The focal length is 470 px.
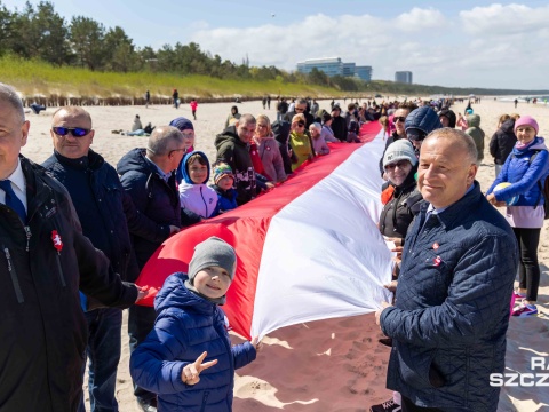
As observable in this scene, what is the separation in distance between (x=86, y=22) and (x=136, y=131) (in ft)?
135

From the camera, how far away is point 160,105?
35151 millimetres

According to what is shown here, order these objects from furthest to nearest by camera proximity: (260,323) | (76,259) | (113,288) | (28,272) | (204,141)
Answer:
1. (204,141)
2. (260,323)
3. (113,288)
4. (76,259)
5. (28,272)

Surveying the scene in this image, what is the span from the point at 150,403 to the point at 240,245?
120cm

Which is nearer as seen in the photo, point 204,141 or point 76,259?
point 76,259

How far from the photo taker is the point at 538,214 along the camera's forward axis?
13.9 feet

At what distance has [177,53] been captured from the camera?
64.1 m

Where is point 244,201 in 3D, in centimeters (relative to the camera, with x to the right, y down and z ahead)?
(-32, -4, 482)

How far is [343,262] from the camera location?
3.10 meters

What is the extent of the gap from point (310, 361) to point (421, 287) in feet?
6.32

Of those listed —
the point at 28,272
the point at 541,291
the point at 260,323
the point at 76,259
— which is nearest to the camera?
the point at 28,272

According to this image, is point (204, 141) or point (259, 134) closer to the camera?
point (259, 134)

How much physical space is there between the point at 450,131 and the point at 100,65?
54.3 metres

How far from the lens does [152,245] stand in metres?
3.23

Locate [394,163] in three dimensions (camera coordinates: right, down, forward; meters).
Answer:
(0.79, -0.28, 3.11)

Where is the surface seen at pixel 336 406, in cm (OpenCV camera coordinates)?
(41, 134, 312)

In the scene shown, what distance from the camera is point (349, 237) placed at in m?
3.48

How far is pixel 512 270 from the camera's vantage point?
6.12 ft

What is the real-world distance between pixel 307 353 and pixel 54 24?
2128 inches

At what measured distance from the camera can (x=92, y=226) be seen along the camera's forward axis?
2565 mm

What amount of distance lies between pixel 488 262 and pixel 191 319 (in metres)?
1.23

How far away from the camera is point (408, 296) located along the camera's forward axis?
2.09 m

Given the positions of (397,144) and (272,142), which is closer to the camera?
(397,144)
